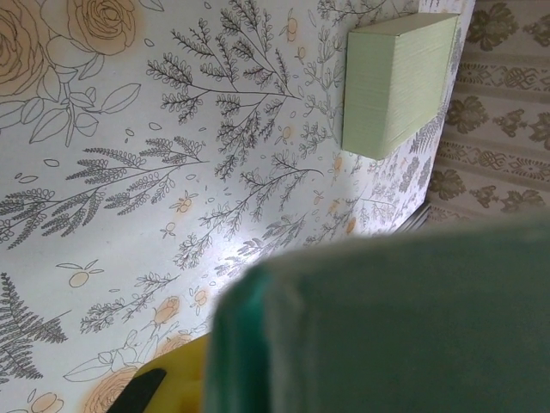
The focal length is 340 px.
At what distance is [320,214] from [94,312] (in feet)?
0.704

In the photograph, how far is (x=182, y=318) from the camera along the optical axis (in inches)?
8.86

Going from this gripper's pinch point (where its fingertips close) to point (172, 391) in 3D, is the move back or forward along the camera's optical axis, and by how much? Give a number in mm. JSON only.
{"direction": "back", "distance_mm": 36}

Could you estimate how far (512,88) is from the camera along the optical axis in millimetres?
545

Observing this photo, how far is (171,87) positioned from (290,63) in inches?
3.70

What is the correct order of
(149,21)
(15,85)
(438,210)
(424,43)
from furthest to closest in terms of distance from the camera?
(438,210) → (424,43) → (149,21) → (15,85)

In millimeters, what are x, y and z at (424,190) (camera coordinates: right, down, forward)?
(276, -31, 630)

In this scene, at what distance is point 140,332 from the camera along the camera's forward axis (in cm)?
19.9

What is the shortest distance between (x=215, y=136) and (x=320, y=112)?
0.111 meters

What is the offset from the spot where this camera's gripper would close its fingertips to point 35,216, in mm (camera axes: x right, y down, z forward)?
(-101, -31, 41)

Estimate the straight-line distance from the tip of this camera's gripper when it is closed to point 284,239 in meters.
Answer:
0.200

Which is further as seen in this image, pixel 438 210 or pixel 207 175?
pixel 438 210

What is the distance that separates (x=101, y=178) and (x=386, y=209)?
0.415m

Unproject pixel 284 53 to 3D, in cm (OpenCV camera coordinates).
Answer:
(0.4, -9.9, 21.6)

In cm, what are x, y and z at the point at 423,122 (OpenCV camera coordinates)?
(15.3, -8.9, 35.2)

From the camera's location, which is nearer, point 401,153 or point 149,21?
point 149,21

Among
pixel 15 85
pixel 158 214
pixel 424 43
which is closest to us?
pixel 15 85

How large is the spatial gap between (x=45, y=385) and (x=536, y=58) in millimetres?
699

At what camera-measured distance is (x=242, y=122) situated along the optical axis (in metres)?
0.208

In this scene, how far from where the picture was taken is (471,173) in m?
0.632

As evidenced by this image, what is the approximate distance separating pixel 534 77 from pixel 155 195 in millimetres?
615

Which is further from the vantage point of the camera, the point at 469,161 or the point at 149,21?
the point at 469,161

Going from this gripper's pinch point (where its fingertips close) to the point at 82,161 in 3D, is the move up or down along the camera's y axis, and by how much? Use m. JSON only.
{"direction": "up", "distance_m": 0.054}

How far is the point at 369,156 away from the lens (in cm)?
29.9

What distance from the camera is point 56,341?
16.0 centimetres

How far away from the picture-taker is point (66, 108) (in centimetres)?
13.1

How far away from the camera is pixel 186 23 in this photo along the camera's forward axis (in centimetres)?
15.8
